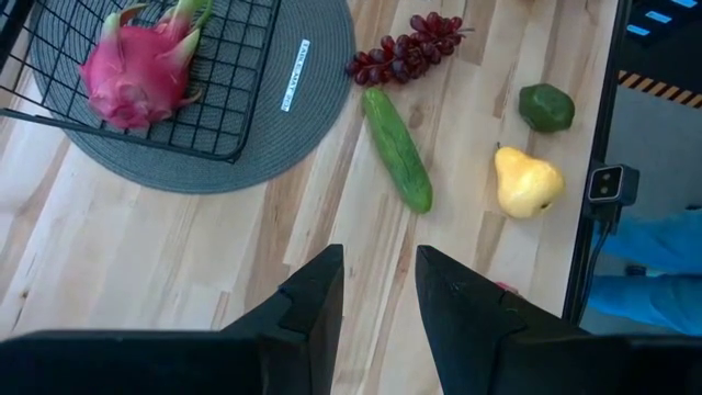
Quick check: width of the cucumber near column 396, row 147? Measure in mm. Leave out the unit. 40
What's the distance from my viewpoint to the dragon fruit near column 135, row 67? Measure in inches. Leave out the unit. 12.9
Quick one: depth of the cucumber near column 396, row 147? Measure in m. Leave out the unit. 0.409
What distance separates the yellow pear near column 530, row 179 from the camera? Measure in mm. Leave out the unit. 395
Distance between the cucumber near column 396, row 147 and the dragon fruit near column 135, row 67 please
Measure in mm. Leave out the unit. 273
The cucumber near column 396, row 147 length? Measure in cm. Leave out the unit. 16.3
